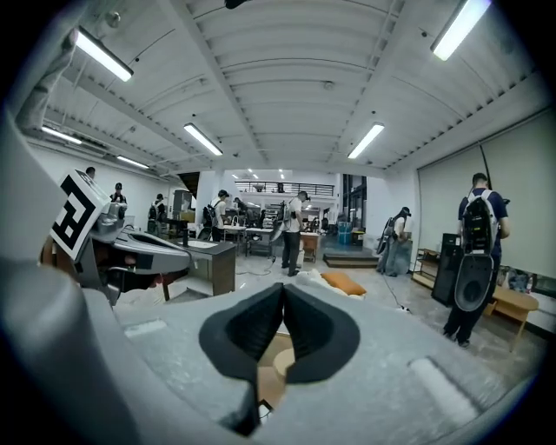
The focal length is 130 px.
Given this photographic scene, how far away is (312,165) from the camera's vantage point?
3714mm

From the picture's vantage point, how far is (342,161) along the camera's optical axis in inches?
136.62

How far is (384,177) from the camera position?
3484 mm

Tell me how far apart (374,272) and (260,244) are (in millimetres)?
3204

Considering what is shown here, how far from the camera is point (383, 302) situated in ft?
4.806

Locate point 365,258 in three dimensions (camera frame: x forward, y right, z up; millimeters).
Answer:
(3195, 2311, -1126)

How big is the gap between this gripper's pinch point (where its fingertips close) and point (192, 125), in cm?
280.4

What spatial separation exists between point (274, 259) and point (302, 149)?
2914mm

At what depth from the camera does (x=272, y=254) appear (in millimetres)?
3825

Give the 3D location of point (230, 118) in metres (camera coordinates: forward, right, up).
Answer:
(2.051, -0.962, 1.876)

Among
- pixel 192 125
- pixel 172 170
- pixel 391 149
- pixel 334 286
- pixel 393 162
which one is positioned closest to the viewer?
pixel 334 286

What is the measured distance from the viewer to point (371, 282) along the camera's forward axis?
83.72 inches

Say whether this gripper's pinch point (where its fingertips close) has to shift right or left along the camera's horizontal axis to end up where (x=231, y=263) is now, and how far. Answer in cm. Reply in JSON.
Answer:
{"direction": "left", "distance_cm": 58.2}

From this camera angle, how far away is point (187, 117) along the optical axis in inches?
72.46

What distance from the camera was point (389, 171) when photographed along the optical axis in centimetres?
324.8

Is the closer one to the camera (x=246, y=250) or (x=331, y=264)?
(x=331, y=264)

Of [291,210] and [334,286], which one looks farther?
[291,210]

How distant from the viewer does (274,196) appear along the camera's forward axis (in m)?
5.111

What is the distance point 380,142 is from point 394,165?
134.7 cm

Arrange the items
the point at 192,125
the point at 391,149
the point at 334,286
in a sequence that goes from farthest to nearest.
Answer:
the point at 391,149
the point at 192,125
the point at 334,286

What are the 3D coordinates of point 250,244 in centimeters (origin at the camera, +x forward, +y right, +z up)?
(385.5, -93.0, -80.8)

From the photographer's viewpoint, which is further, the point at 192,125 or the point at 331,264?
the point at 331,264

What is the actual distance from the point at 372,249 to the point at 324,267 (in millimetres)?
2247

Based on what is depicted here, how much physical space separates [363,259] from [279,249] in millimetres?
2420

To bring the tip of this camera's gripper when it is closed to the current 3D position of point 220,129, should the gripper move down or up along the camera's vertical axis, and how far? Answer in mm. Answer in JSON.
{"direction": "up", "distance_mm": 1937}

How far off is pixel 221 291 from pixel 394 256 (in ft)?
11.520

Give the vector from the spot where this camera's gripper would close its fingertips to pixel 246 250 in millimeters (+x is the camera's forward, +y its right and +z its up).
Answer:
(3526, -1001, -889)
